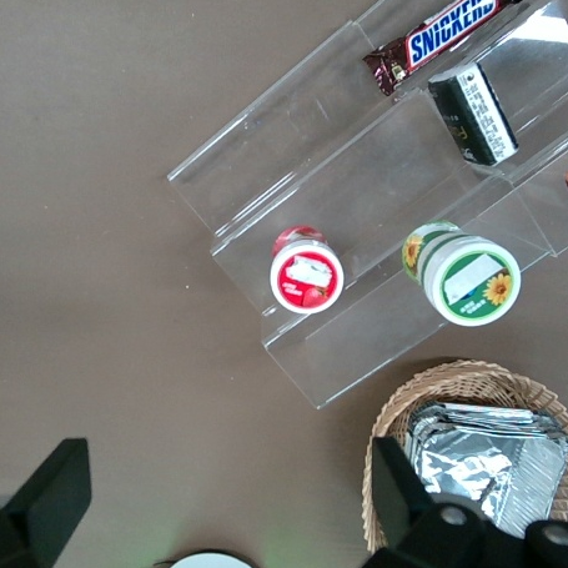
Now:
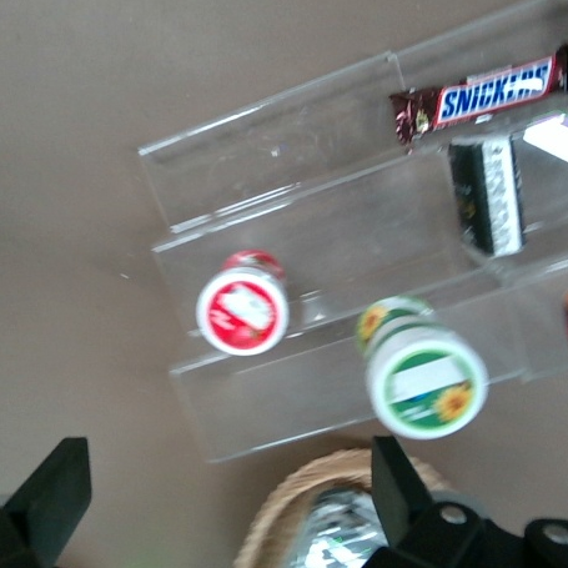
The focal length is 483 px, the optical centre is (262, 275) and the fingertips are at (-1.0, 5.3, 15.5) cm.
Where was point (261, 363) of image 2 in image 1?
[335, 315]
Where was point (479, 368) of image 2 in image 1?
[511, 259]
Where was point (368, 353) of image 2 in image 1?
[418, 276]
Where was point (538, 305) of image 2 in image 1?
[546, 191]
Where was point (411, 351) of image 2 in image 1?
[452, 260]
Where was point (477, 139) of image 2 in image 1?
[450, 72]
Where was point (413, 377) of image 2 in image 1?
[461, 279]
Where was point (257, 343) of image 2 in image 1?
[326, 299]
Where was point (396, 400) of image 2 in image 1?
[453, 301]
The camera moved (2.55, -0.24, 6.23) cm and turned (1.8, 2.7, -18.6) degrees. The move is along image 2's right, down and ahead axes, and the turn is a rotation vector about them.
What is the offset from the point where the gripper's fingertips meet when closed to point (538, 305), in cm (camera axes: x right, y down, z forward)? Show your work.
Match in image 1: (546, 191)
Lens distortion: small, but the point shifts too little to triangulate reliably
Depth by eye ≈ 31.3 cm
Right of the camera ≈ 18.1 cm
Down from the camera ≈ 2.0 cm
From the fingertips = (right, down, depth) - fingertips = (18.1, 2.0, 31.3) - (-1.0, 5.3, 15.5) = (19.1, -3.3, 15.8) cm
Is that point where the fingertips would close? no
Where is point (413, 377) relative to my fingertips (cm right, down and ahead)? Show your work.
Match in image 1: (461, 279)
Lens distortion: small
With the camera's turn undone = (461, 279) rotated by (-1.8, -2.7, 18.6) degrees = (422, 352)
Shift in y = 352 - 377 = -25 px
Pixels from centre = 352 - 275 = 77 px
Depth = (focal length · move down - pixels from centre · move ahead) / shift = (483 · (-0.24) - 77 · 6.23) / (-25) = (-115.92 - 479.71) / (-25) = -595.63 / (-25) = 23.8 cm
Right of the camera = (x - centre x) · depth / focal length = (413 - 262) · 23.8 / 483 = 7.4 cm
Down from the camera = (y - centre y) · depth / focal length = (377 - 275) · 23.8 / 483 = 5.0 cm
From the fingertips = (right, down, depth) - fingertips = (7.4, 5.0, 23.8) - (-1.0, 5.3, 15.5) = (8.4, -0.3, 8.3) cm
Is that point where the fingertips would close? no
